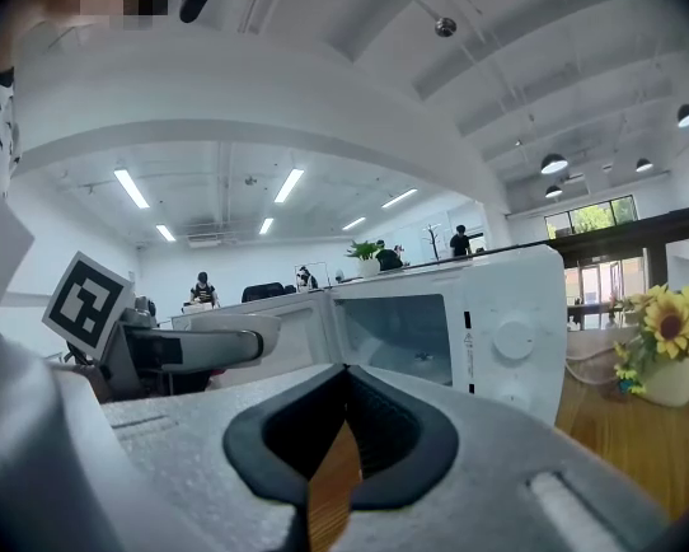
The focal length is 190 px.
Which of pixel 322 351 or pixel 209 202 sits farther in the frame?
pixel 209 202

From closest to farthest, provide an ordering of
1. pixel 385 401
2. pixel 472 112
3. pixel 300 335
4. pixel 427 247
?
pixel 385 401 < pixel 300 335 < pixel 472 112 < pixel 427 247

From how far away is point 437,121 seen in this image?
8.153 ft

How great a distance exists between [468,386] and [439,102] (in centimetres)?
391.5

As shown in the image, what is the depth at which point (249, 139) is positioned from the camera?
45.96 inches

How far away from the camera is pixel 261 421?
0.176 feet

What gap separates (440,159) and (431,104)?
46.00 inches

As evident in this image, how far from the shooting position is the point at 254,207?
4.463 metres

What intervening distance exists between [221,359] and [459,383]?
288 millimetres

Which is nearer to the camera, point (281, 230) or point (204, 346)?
point (204, 346)

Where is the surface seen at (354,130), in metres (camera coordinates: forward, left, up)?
(1.490, -0.077, 1.318)

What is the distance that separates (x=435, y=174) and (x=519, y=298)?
8.851 feet

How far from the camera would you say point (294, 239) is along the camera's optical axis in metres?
5.368

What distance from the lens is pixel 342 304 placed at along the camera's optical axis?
1.571 ft

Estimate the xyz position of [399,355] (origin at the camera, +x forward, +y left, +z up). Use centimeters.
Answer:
(44.9, -13.7, -19.9)

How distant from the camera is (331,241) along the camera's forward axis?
5444 mm

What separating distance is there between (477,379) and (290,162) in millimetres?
3972

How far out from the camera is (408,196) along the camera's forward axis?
464.6 cm

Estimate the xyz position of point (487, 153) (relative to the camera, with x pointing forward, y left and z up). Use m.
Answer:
(3.342, -3.292, 2.853)

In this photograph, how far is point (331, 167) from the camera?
11.605 feet

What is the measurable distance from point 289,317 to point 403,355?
0.958ft

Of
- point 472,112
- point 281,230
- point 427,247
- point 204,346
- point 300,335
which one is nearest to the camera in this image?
point 204,346
